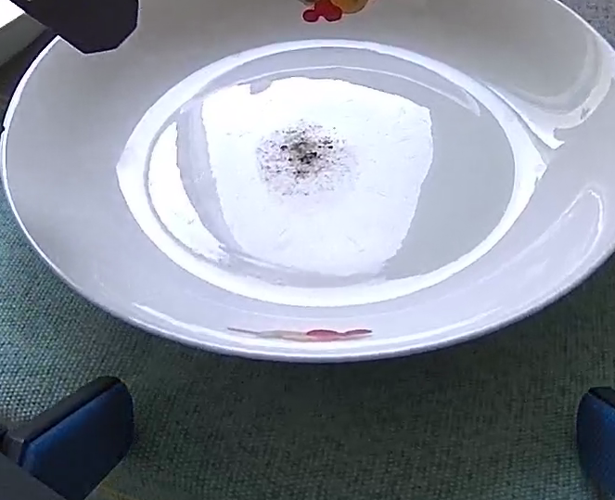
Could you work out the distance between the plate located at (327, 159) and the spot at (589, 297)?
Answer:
About 85 mm, straight-line.
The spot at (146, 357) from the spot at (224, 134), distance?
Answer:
About 79 mm.
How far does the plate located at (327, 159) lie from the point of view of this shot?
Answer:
Its depth is about 204 mm.
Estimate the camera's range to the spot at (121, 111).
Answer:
Close to 215 mm.
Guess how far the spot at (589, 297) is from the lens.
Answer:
Estimated at 174 mm.
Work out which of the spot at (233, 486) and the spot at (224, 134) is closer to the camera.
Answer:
Should be the spot at (233, 486).
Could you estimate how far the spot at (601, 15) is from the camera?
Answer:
Approximately 271 mm.
